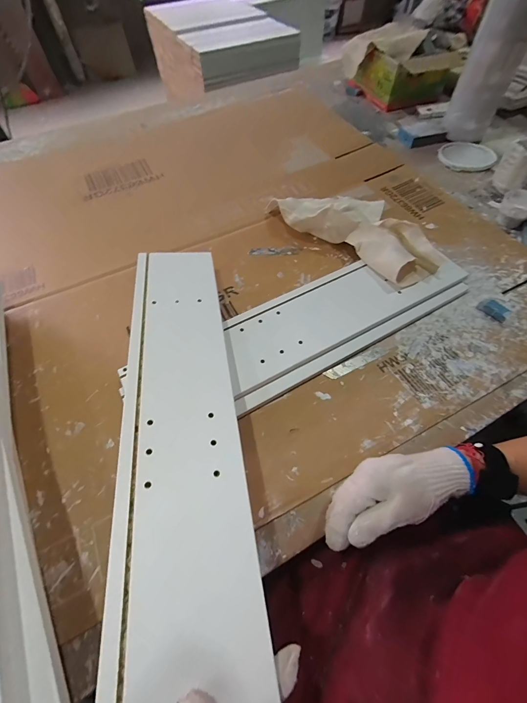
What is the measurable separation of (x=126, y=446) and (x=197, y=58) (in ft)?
5.984

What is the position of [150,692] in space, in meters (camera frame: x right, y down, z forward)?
(-0.076, 0.229, 0.206)

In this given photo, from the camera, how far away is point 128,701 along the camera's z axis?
0.666ft

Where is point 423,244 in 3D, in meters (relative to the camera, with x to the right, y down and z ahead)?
(0.257, -0.173, 0.493)

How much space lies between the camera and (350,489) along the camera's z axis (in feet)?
1.007

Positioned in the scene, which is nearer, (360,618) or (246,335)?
(360,618)

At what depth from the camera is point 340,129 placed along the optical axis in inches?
31.53

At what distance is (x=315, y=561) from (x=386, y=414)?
0.213 metres

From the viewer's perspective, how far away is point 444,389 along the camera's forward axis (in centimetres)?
42.5

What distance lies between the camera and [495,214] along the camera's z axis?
0.629 metres

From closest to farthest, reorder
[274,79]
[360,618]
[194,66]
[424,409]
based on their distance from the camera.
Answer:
[360,618], [424,409], [274,79], [194,66]

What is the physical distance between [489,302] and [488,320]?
0.098 feet

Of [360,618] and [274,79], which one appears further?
[274,79]

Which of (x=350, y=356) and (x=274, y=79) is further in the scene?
(x=274, y=79)

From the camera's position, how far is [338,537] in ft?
0.995

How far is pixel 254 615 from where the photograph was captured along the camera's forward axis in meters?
0.242

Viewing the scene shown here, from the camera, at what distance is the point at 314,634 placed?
0.341 meters

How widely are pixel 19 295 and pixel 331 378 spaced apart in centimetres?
56.0

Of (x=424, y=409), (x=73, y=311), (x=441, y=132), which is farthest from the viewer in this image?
(x=441, y=132)

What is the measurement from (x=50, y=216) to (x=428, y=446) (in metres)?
0.850

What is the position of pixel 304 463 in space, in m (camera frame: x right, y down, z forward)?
(0.051, 0.139, 0.381)

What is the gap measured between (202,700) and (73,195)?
2.859 ft

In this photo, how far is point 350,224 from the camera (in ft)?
1.754
